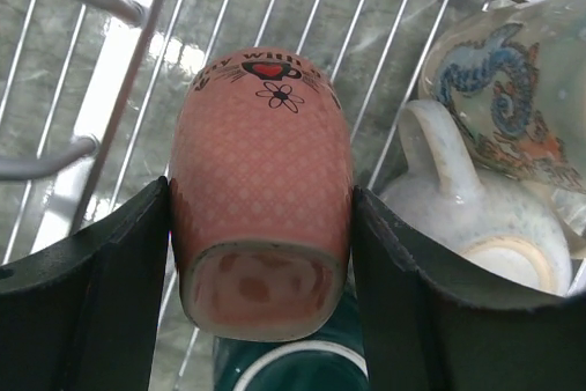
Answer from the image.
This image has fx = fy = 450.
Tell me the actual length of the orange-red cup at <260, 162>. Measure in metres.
0.091 m

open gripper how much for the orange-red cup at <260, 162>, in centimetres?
5.1 cm

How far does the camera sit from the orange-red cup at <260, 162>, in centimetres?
12.0 cm

